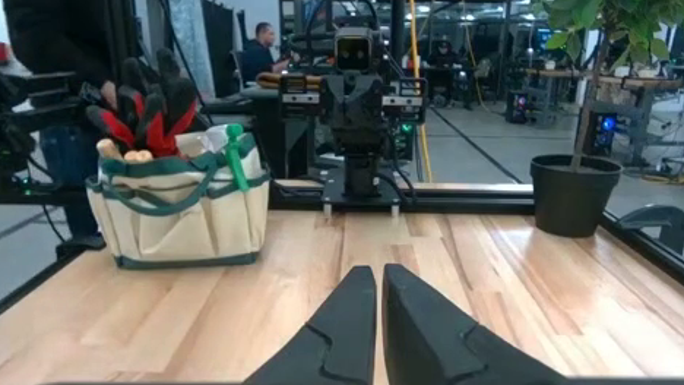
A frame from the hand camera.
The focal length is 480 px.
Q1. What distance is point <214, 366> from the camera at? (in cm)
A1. roughly 38.5 cm

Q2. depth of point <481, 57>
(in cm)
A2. roughly 622.7 cm

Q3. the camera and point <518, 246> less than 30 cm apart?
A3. no

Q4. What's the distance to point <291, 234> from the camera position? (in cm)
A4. roughly 66.7 cm

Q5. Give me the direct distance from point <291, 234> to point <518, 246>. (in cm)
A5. roughly 30.9 cm

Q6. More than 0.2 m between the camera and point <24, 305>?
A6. yes

